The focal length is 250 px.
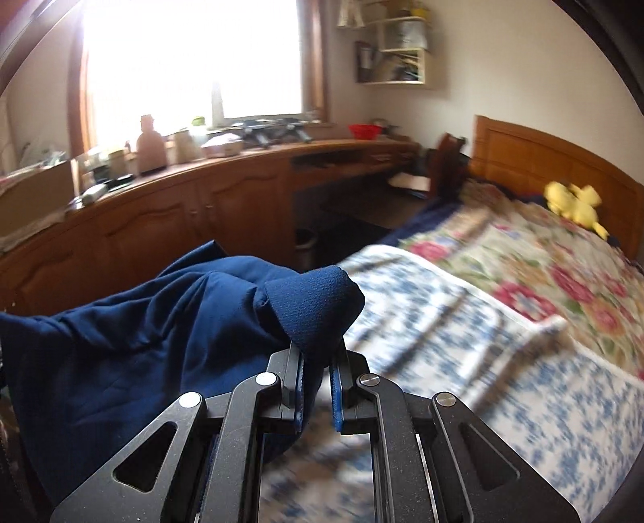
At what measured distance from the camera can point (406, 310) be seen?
459 mm

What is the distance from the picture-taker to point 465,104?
121.8 centimetres

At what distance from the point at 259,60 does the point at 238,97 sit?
295mm

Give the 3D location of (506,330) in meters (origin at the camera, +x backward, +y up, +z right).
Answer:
(-0.365, -0.125, 0.375)

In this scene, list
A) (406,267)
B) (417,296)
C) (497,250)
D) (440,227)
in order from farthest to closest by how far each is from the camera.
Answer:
1. (440,227)
2. (497,250)
3. (406,267)
4. (417,296)

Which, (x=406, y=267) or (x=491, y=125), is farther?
(x=491, y=125)

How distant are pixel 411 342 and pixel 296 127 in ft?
3.64

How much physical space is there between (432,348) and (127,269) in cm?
83.1

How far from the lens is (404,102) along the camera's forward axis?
1.54 metres

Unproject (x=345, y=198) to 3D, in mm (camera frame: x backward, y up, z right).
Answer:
(-1336, 378, 167)

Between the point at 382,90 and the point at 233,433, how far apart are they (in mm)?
2212

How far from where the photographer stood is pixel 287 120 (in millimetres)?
1137

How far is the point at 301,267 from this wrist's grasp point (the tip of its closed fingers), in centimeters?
112.1

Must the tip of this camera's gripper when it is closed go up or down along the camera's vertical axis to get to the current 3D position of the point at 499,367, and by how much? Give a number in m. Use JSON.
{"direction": "down", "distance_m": 0.126}

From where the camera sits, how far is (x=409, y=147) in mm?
1542

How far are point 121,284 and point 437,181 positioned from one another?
1.27m

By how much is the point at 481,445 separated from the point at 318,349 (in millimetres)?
73

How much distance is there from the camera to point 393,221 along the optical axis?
3.425ft

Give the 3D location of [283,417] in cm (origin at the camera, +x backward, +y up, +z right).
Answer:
(-6.4, -4.6, -1.0)

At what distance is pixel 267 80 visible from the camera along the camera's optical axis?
3.809ft

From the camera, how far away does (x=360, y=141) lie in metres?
1.28

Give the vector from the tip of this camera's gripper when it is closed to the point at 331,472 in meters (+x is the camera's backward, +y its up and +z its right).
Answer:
(-0.088, -0.208, 0.018)

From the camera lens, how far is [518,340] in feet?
1.07

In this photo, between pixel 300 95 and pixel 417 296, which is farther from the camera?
pixel 300 95

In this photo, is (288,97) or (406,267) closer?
(406,267)

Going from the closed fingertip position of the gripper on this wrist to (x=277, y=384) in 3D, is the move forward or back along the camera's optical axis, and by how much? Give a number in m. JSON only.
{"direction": "back", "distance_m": 0.054}

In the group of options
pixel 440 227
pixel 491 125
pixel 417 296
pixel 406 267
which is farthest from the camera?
pixel 491 125
